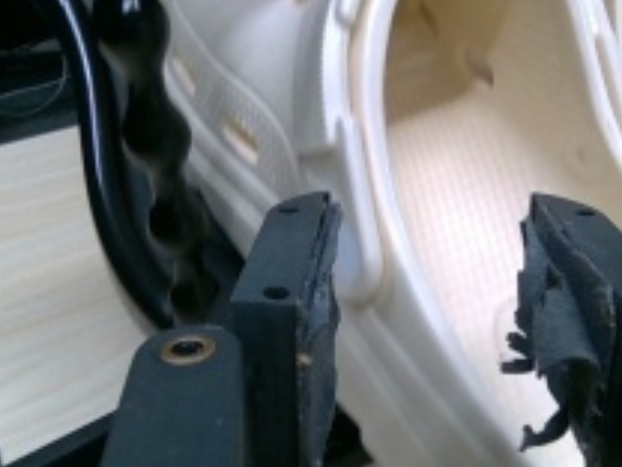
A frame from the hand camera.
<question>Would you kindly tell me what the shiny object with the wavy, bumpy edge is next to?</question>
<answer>The cream plastic object</answer>
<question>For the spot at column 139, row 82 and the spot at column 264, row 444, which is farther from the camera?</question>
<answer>The spot at column 139, row 82</answer>
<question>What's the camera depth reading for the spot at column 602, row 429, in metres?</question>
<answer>Roughly 0.077 m</answer>
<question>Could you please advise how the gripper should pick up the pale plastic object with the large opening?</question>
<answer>Grip it gently by its raised rim, with one finger inside the opening and one outside.</answer>
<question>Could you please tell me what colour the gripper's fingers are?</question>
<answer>Black</answer>
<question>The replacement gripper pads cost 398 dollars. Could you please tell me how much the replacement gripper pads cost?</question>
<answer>398 dollars</answer>
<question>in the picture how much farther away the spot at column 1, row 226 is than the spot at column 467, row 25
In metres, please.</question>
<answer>Roughly 0.209 m</answer>
